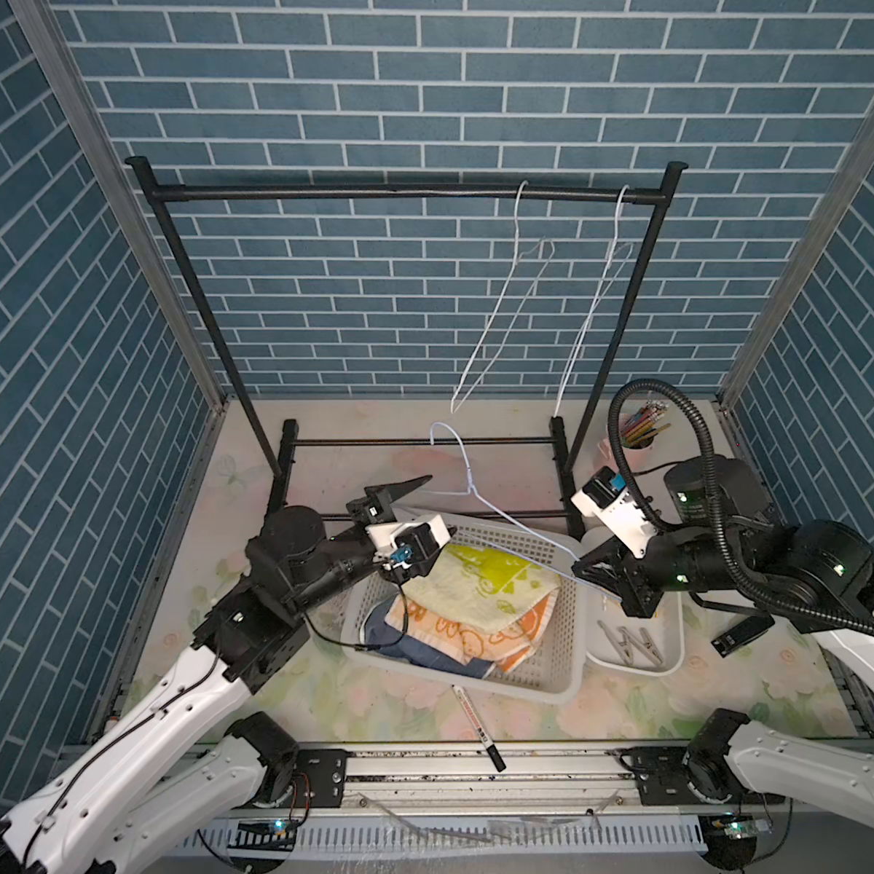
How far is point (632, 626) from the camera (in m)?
0.895
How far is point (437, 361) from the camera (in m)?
1.190
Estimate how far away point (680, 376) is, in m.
1.248
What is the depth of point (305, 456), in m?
1.130
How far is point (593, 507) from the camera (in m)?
0.557
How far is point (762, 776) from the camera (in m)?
0.603
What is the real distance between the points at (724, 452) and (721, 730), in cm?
65.0
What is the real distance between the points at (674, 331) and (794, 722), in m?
0.741
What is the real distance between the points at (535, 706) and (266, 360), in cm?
87.6
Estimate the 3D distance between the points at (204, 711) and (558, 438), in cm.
84.3
